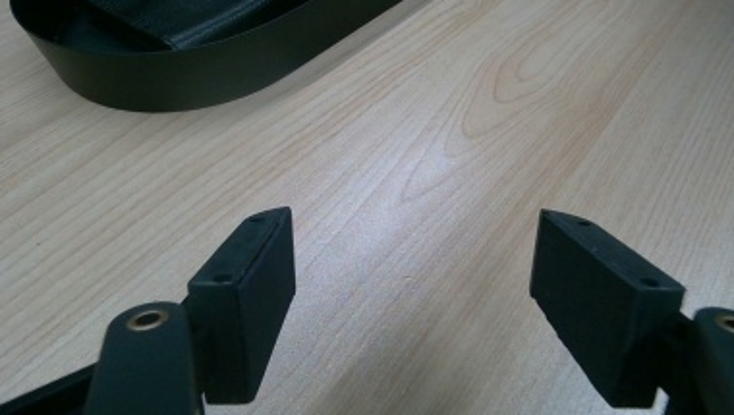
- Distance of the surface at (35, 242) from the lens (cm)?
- around 15.6 centimetres
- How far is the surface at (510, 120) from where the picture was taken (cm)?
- around 19.2 centimetres
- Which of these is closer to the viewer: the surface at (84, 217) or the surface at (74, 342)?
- the surface at (74, 342)
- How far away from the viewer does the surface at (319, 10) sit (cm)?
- around 20.5 centimetres
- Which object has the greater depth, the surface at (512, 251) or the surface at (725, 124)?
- the surface at (725, 124)
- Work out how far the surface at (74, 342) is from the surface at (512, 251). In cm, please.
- around 15.0 centimetres
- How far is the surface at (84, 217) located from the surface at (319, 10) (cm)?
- around 13.8 centimetres
